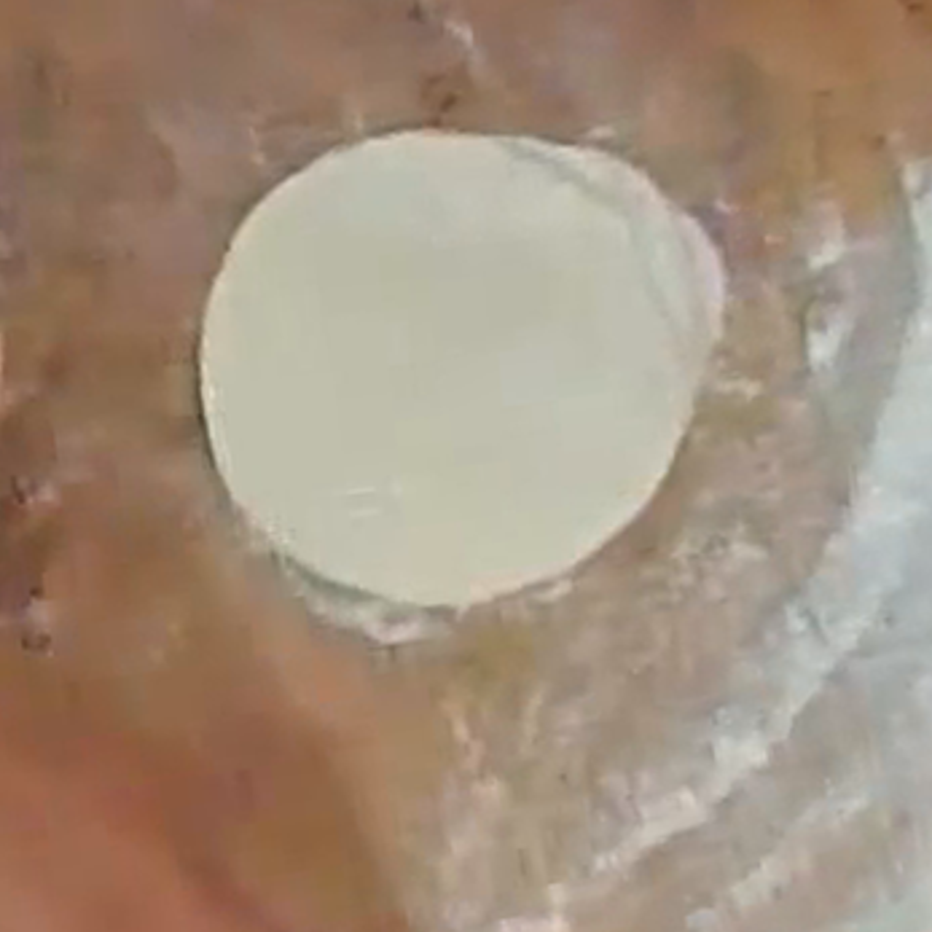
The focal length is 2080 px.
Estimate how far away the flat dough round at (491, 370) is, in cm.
46.9
